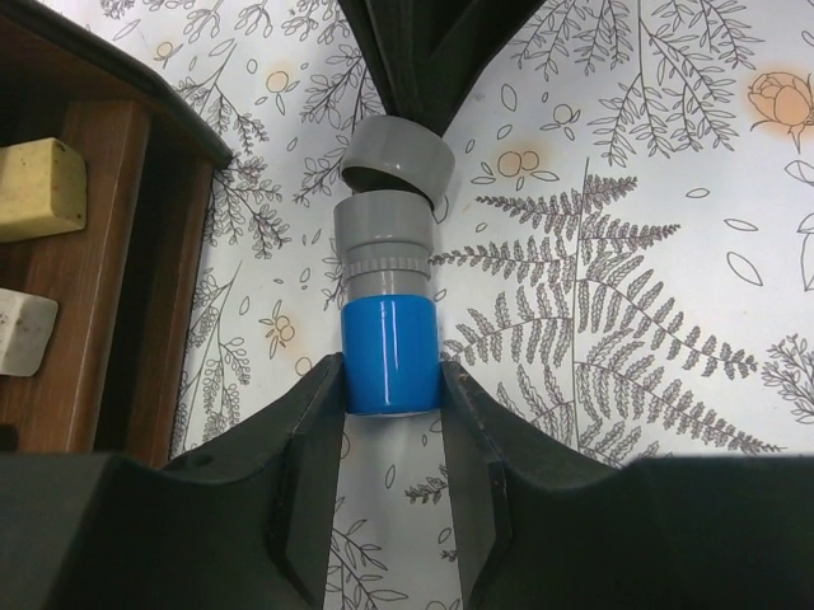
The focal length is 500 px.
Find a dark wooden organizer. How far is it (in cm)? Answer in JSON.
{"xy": [120, 276], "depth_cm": 13.7}
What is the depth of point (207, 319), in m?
0.173
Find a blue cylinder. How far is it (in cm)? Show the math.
Position in the image: (391, 350)
Edges: (387, 295), (396, 413)
Apparent span = sqrt((396 - 387)^2 + (413 - 295)^2) = 118 px
Physical span: about 3.1 cm
Distance from the camera = focal length * physical span / apparent span = 500 * 3.1 / 118 = 13.1 cm
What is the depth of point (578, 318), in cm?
15.0
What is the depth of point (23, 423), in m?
0.126
